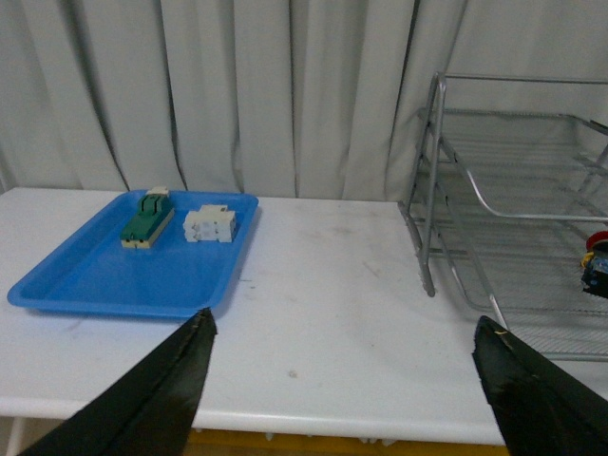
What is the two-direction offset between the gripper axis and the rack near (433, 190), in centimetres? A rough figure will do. 17 centimetres right and 13 centimetres down.
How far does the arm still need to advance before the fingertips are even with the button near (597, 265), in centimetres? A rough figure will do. 22 centimetres.
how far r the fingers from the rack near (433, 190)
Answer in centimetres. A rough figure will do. 45 centimetres.
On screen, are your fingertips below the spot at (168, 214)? Yes.
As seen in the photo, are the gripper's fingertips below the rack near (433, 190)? Yes.
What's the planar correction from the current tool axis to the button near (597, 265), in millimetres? 276 millimetres right and 140 millimetres down.
